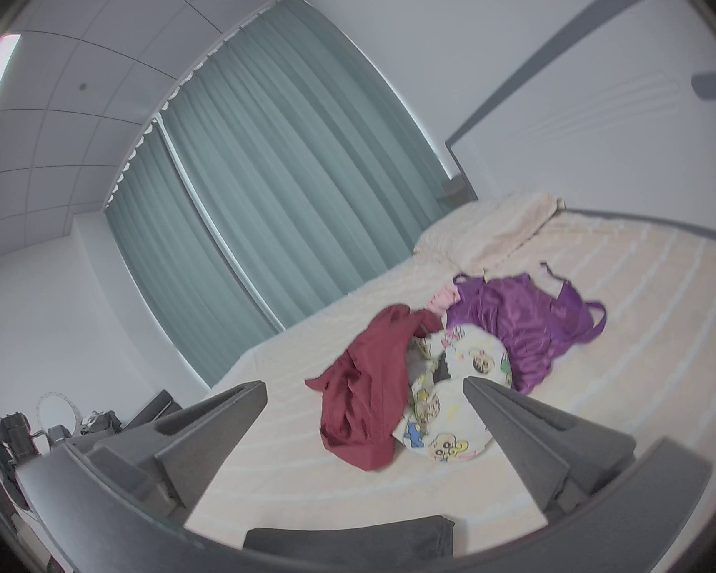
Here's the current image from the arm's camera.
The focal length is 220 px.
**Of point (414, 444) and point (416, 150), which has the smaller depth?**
I'd say point (414, 444).

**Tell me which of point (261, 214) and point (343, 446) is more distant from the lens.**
Point (261, 214) is deeper.

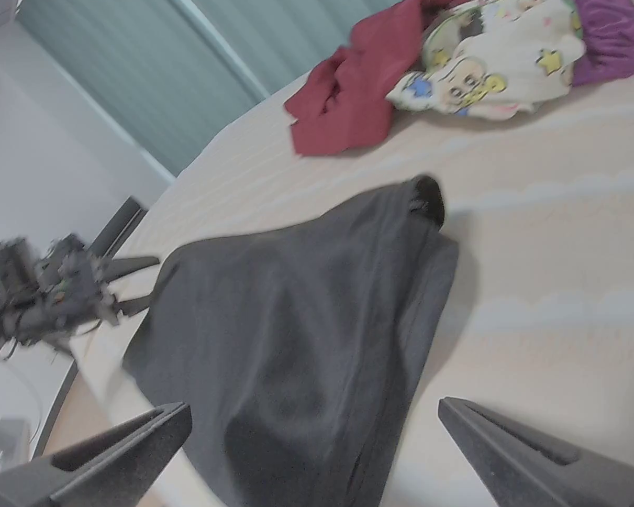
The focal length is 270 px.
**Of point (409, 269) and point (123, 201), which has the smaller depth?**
I'd say point (409, 269).

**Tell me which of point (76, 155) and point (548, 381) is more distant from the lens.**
Point (76, 155) is deeper.

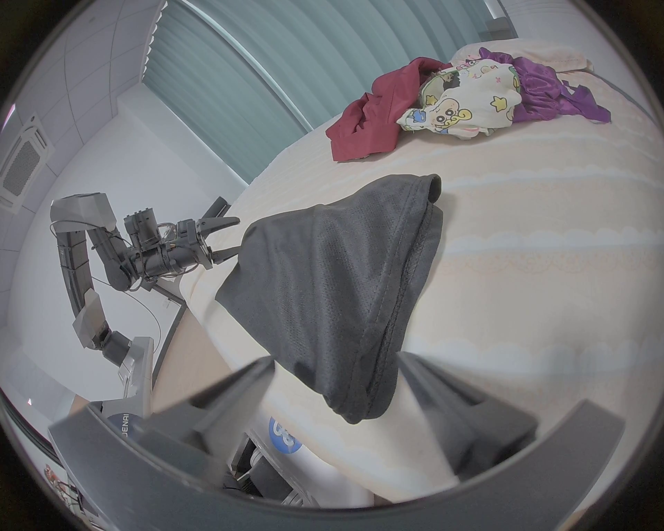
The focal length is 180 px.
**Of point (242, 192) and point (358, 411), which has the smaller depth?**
I'd say point (358, 411).

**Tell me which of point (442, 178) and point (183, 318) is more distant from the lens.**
Point (183, 318) is deeper.

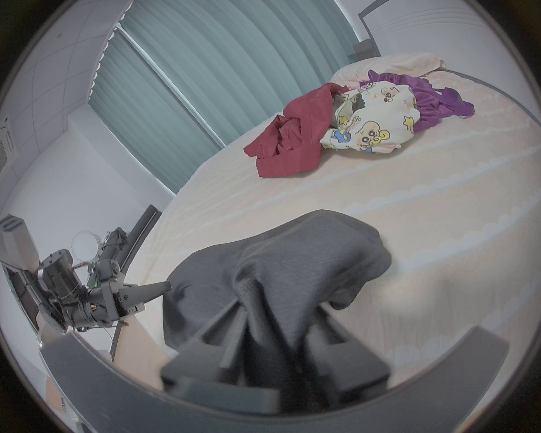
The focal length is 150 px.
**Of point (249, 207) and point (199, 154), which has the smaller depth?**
I'd say point (249, 207).

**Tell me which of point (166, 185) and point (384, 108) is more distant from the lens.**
Point (166, 185) is deeper.

